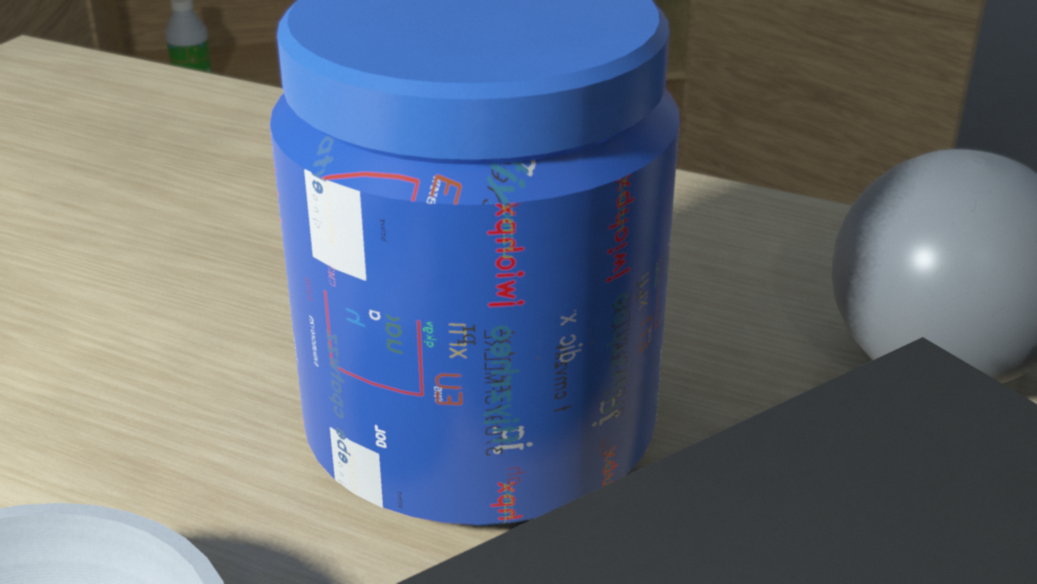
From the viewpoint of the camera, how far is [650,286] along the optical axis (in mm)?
243

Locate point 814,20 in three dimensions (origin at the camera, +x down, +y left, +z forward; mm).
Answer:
(-383, -418, 1743)

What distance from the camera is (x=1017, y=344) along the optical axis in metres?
0.27

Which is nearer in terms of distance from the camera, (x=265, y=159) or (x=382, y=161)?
(x=382, y=161)

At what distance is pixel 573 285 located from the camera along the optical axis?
8.87 inches

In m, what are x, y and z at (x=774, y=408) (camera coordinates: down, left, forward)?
(0.022, -0.048, 0.229)

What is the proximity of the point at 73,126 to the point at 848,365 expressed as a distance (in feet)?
0.91

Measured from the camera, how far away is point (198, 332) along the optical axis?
1.048ft

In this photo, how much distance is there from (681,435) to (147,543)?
0.12m

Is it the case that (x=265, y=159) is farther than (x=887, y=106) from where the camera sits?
No

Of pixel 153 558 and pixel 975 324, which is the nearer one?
pixel 153 558

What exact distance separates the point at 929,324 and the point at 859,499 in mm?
75

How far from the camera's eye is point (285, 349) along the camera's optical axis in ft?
1.03

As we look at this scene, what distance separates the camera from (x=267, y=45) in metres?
2.03

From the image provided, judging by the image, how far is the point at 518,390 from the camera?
233mm

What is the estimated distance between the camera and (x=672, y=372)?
1.000 feet

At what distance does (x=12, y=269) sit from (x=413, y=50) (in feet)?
0.60
